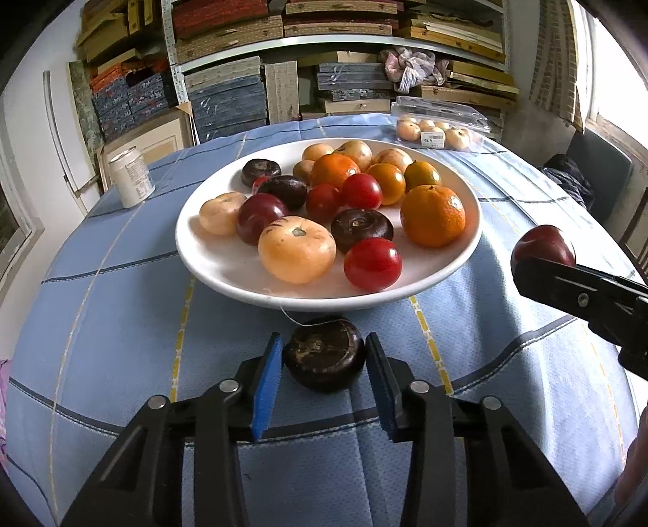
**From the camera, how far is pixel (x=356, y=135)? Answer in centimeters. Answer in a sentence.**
It's roughly 40.4 cm from the lens.

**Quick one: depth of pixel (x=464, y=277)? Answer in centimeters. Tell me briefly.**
Maybe 16.8 cm.

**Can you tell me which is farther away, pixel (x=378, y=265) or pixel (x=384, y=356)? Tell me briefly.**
Probably pixel (x=378, y=265).

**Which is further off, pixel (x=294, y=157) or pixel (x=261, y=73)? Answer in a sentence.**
The more distant is pixel (x=261, y=73).

